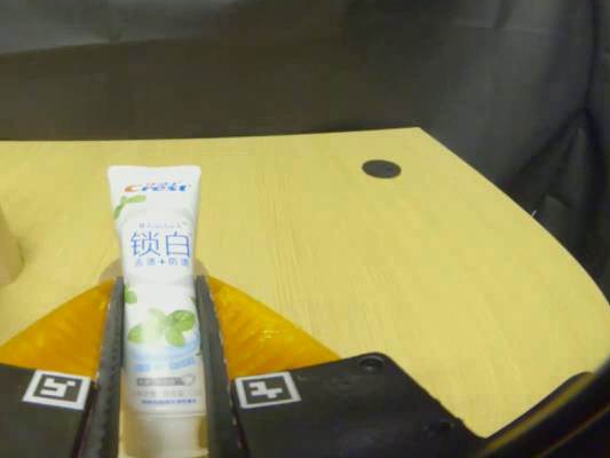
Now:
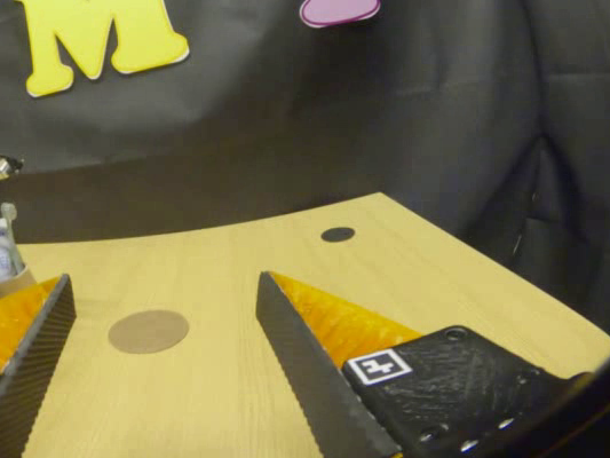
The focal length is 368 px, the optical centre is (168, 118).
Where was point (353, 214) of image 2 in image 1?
[395, 147]
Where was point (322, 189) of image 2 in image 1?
[364, 111]
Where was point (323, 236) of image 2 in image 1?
[364, 168]
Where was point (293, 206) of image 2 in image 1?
[329, 126]
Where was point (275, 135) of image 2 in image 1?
[321, 38]
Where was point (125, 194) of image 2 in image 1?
[129, 87]
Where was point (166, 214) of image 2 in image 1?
[175, 116]
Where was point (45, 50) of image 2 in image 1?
out of view
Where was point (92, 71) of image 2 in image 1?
out of view
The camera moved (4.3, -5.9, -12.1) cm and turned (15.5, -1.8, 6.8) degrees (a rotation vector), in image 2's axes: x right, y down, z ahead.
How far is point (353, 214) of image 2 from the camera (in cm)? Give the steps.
Match in image 1: (395, 147)
Lens distortion: too large to triangulate
Depth ≈ 57.2 cm
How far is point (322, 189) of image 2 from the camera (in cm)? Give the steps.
Match in image 1: (364, 111)
Lens distortion: too large to triangulate
Depth ≈ 63.4 cm
